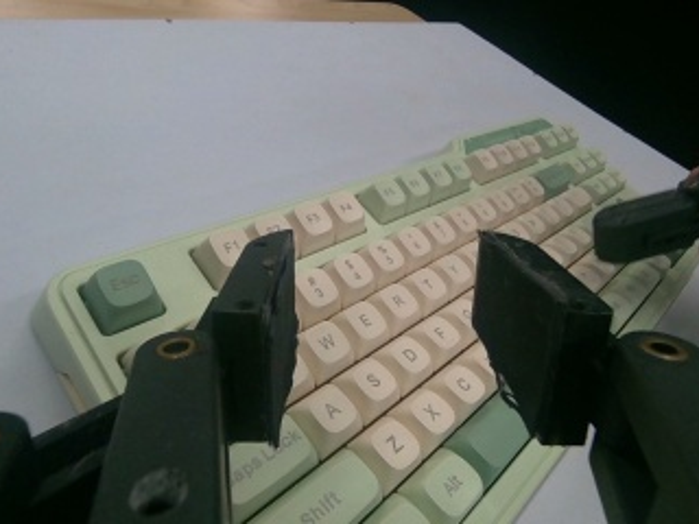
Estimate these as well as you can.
Compute the norm of the vector from the spot at (x=630, y=49) to the Esc key @ (x=121, y=295). Answer in inches. Answer: 27.2
Give the depth of the Esc key @ (x=121, y=295) relative to the camera. Answer in inches. Answer: 5.4
Guess how far the spot at (x=263, y=304) is from the lens. Answer in inches. Answer: 3.0
